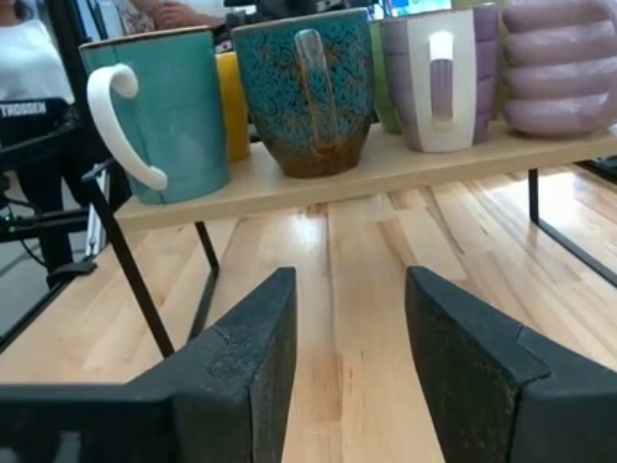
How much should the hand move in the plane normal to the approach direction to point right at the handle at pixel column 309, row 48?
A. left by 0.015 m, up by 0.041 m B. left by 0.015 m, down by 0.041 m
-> A
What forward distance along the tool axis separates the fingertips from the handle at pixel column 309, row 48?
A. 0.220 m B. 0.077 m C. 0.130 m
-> A
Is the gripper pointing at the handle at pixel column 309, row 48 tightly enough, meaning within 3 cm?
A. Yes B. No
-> B
